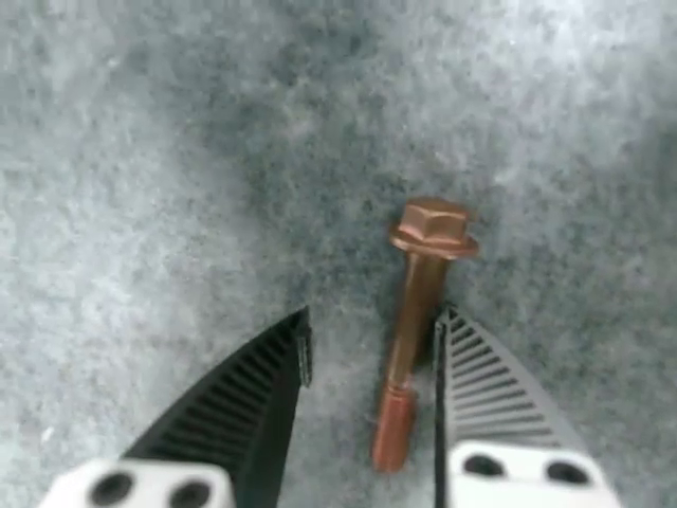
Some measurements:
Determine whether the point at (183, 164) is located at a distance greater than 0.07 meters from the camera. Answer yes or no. Yes.
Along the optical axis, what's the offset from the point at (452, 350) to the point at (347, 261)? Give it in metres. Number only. 0.020
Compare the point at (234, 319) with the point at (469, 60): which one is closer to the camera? point at (469, 60)
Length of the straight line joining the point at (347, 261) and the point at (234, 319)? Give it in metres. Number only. 0.039
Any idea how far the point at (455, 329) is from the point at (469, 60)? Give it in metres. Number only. 0.064
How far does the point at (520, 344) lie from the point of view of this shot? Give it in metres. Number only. 0.123
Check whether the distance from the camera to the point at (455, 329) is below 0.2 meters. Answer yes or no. Yes.
